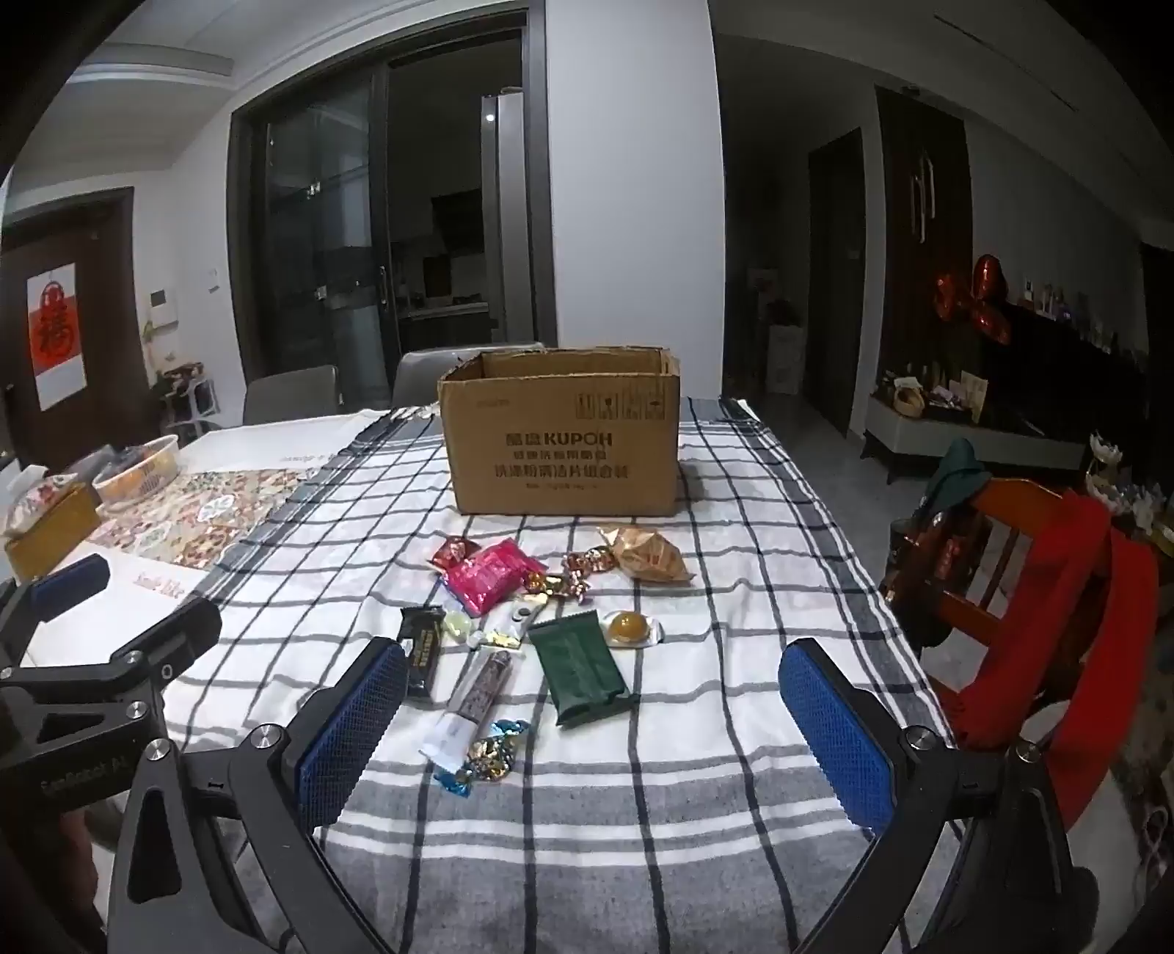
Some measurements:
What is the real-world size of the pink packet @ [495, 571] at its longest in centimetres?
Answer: 6.8 cm
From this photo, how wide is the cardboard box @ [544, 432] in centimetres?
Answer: 22.6 cm
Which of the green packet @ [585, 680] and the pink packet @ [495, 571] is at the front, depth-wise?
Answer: The green packet
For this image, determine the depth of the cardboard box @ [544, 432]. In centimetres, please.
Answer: 42.3 cm
